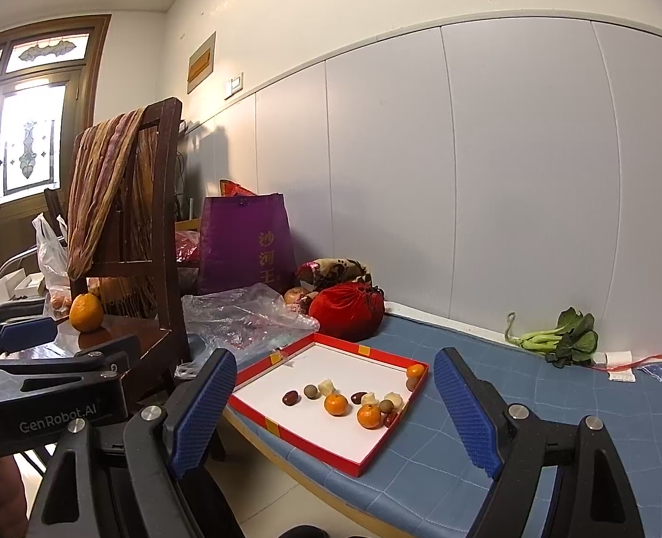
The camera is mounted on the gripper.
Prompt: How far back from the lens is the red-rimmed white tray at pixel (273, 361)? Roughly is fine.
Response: 53 centimeters.

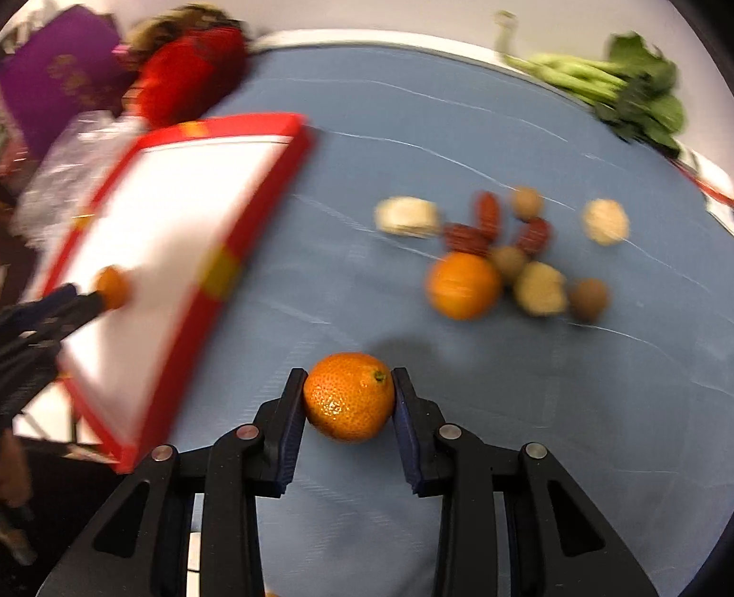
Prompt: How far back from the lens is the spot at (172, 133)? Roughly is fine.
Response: 22 centimeters.

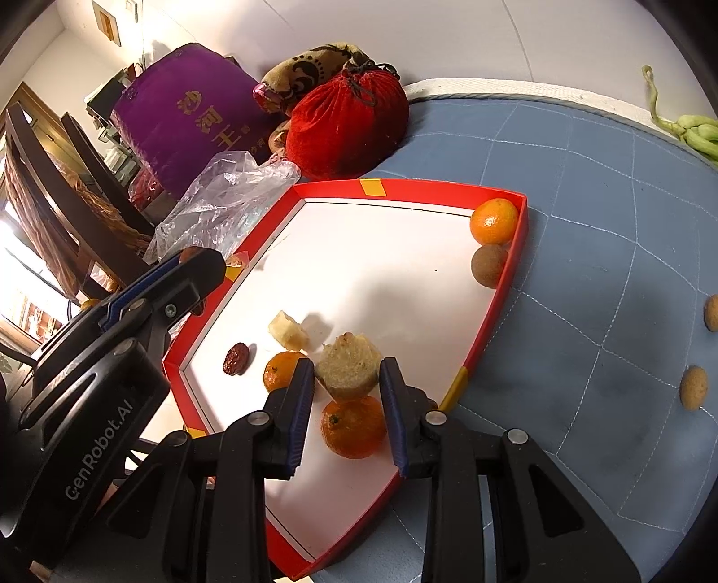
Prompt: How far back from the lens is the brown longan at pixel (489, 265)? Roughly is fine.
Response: 14 centimeters.

